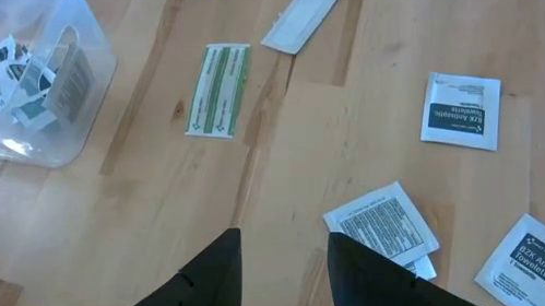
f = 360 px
If the white square packet at (526,273) is pushed straight away from the green strip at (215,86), which way does the white square packet at (526,273) slide in the image, left or right?

right

Which direction, right or left, must x grow across the image so that the white square packet at (526,273) gets a smaller x than the green strip?

left

